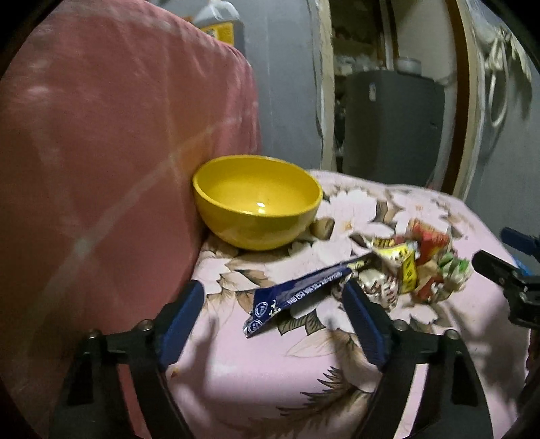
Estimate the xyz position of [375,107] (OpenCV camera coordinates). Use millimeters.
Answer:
(547, -628, 852)

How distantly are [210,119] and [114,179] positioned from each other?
0.169m

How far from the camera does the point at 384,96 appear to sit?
762 millimetres

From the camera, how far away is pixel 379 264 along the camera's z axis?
0.151 metres

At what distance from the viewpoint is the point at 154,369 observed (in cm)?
4.8

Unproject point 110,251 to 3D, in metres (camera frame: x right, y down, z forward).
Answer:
(-0.080, 0.012, 0.079)

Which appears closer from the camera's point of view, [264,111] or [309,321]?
[309,321]

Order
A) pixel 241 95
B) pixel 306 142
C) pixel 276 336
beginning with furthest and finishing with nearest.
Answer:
pixel 306 142, pixel 241 95, pixel 276 336

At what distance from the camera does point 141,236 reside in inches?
4.30

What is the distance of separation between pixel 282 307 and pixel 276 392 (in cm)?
6.0

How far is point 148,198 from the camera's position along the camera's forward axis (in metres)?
0.114

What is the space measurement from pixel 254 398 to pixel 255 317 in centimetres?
5.8

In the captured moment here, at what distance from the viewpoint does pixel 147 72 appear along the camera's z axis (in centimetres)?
8.0

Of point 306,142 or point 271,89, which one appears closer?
point 271,89

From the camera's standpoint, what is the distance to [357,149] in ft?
3.882

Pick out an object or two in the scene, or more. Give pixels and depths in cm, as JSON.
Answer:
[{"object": "yellow bowl", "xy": [257, 203], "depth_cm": 28.2}, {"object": "dark blue wrapper", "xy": [304, 290], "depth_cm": 14.0}, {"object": "pink-draped counter", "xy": [101, 152], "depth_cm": 6.5}]

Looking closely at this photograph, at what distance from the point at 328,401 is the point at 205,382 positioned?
82 millimetres

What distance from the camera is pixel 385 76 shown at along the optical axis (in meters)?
0.697
